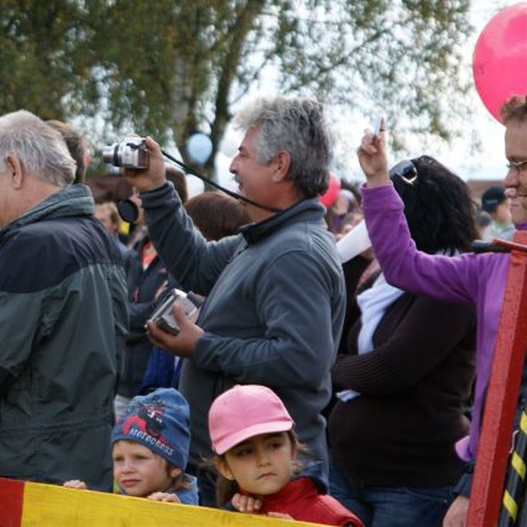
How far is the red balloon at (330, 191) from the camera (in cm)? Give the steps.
Edges: (337, 176), (325, 207)
Real size ≈ 19.4 cm
Apparent size = √((337 − 325)² + (207 − 176)²) = 33 px
Focal length ≈ 1360 px
Depth = focal length × real size / apparent size = 1360 × 19.4 / 33 = 799.5 cm
